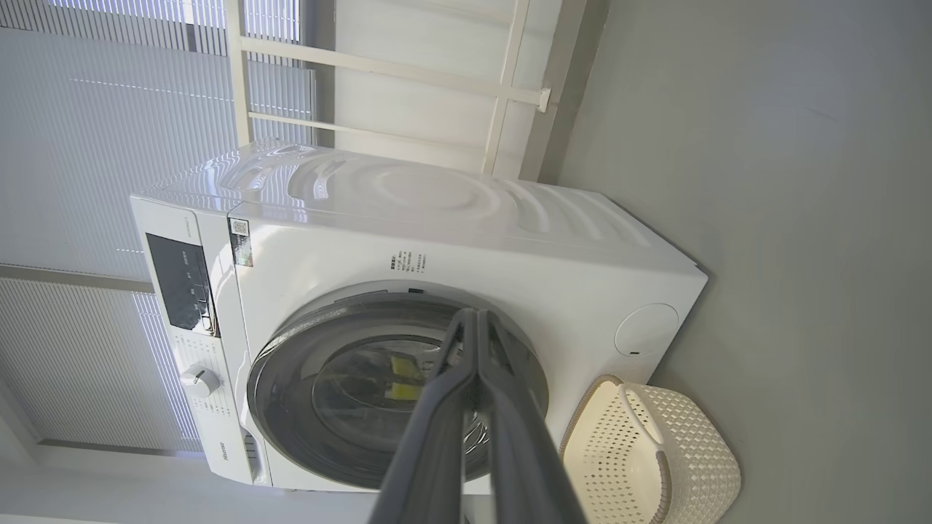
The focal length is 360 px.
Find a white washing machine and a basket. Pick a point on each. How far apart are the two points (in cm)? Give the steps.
White washing machine: pixel (325, 249), depth ≈ 45.4 cm
Basket: pixel (684, 482), depth ≈ 40.9 cm
Offset in the image plane ≈ 51.6 cm
Depth offset = 45.4 − 40.9 = 4.5 cm
Total distance = √(offset in the image plane² + depth offset²) = √(51.6² + 4.5²) = 51.8 cm
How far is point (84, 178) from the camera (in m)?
1.238
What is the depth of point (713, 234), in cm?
55.4
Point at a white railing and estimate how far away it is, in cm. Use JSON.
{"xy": [499, 89], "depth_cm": 106.8}
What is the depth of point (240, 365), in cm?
53.7
